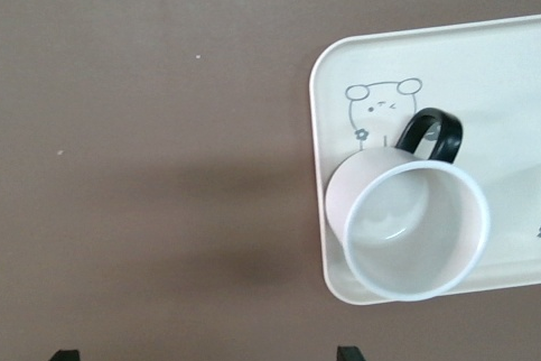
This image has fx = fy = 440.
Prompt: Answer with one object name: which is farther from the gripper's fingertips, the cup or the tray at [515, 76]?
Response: The tray

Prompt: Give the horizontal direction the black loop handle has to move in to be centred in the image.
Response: Left

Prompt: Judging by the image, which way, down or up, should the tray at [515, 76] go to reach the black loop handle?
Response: Down

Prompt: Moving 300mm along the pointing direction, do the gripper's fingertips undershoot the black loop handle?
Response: No

